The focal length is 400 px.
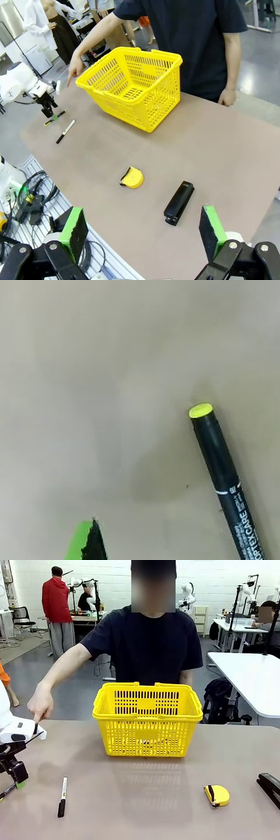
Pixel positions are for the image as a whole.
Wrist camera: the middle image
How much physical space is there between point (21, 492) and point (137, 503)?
5.8 centimetres

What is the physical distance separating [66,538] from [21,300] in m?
0.112

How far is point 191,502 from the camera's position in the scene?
163 mm

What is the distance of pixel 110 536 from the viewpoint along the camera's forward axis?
0.590ft

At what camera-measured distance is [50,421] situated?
0.540ft

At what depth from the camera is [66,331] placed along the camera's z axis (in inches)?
5.85

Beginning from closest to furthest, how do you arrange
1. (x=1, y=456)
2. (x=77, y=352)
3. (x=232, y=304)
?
1. (x=232, y=304)
2. (x=77, y=352)
3. (x=1, y=456)

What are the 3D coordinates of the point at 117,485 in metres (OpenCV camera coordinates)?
(-0.010, 0.028, 0.168)

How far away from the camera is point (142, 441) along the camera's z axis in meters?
0.157

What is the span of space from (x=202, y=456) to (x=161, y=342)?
4.7 centimetres

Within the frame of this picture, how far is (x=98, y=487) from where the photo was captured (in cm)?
17.1

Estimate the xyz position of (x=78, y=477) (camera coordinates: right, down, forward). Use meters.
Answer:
(-0.027, 0.025, 0.171)

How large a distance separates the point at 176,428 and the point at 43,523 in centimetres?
8.6

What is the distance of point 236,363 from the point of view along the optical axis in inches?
5.41

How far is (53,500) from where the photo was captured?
18.0 cm

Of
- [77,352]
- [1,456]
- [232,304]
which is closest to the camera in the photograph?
[232,304]

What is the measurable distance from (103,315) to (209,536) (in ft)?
0.337

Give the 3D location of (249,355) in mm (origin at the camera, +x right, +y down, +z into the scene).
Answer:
(38, -23, 135)

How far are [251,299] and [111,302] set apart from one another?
50 millimetres

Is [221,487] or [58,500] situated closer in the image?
[221,487]

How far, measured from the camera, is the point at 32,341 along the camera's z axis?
153 millimetres

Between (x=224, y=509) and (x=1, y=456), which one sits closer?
(x=224, y=509)
